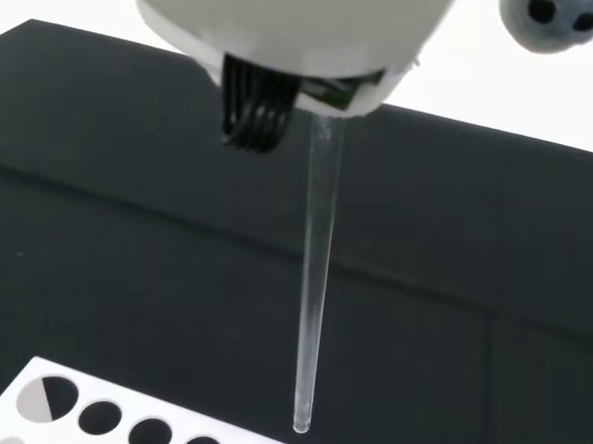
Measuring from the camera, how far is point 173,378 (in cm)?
45.2

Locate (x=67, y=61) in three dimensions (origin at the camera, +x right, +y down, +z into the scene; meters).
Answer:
(-0.304, -0.213, 0.820)

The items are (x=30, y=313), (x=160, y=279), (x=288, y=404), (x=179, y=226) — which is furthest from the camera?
(x=179, y=226)

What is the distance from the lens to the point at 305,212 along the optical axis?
0.623 metres

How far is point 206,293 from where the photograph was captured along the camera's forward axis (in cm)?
52.1

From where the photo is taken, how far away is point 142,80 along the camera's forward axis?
0.806m

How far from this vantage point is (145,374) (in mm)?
451

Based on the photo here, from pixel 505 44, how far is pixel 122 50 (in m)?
0.514

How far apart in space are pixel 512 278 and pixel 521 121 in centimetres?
31.6

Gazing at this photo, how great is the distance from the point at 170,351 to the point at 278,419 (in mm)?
98

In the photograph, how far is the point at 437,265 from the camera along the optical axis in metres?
0.584

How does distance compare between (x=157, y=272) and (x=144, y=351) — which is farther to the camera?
(x=157, y=272)

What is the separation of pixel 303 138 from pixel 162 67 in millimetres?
242

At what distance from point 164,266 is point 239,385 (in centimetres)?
14.1

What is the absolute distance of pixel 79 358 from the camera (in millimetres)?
455

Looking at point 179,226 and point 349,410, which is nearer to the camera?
point 349,410

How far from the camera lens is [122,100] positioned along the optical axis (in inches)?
29.85

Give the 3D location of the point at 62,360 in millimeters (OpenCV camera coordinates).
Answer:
(-172, 102, 452)

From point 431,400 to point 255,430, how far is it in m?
0.134

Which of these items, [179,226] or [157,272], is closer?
[157,272]

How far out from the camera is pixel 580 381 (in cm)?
49.4

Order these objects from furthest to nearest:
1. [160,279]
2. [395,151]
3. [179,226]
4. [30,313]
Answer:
[395,151]
[179,226]
[160,279]
[30,313]

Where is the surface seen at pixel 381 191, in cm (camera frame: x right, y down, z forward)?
(9.2, -3.3, 66.9)
